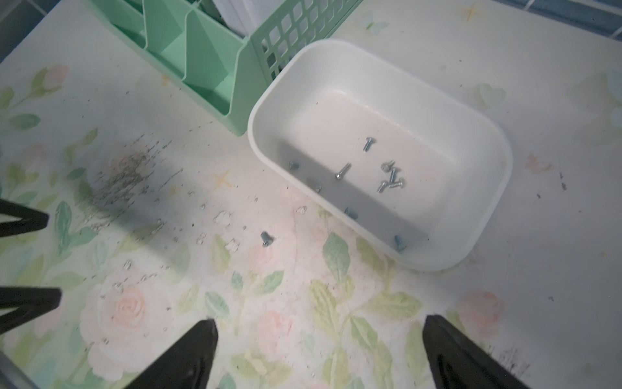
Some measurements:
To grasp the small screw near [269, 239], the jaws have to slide left.
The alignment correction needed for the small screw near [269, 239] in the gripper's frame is 5.5 centimetres left and 7.3 centimetres down.
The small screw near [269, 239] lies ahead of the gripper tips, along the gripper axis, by 15.7 centimetres.
